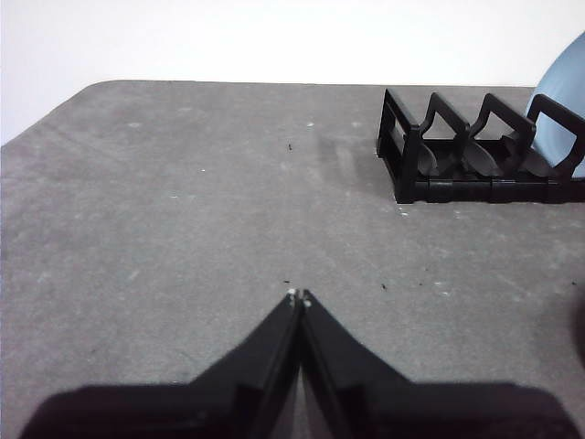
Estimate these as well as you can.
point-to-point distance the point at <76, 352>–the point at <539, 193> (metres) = 0.41
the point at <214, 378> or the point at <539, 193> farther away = point at <539, 193>
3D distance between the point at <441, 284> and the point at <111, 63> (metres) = 0.70
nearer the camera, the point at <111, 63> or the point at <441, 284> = point at <441, 284>
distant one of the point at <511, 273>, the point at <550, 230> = point at <550, 230>
